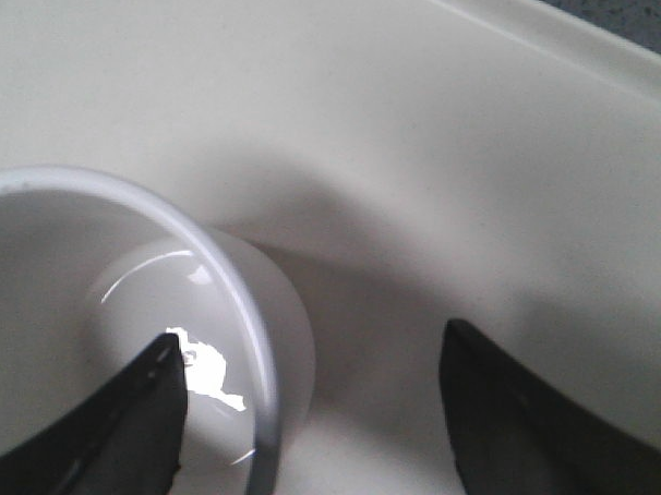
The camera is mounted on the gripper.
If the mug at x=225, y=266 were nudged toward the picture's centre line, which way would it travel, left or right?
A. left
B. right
B
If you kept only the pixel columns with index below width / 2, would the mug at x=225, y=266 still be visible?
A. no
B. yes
B
